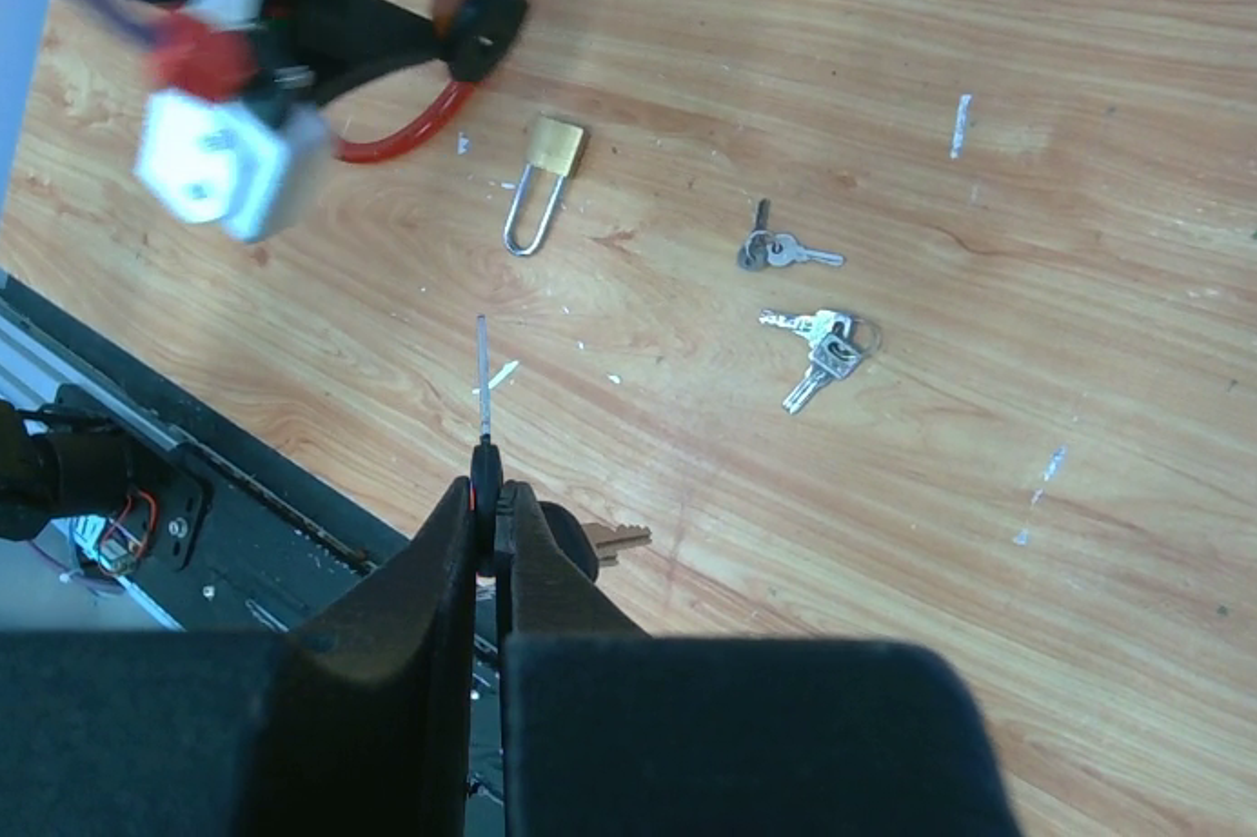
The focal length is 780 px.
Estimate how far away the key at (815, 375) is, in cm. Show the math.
True size ≈ 4.0 cm
Edges: (785, 406), (849, 342)
Size in the image = √((849 - 785)² + (406 - 342)²) = 91 px
Distance = focal length · true size / size in the image = 780 · 4.0 / 91 = 34.3 cm
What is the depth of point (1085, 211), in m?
0.301
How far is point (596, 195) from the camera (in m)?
0.406
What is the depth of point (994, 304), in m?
0.316
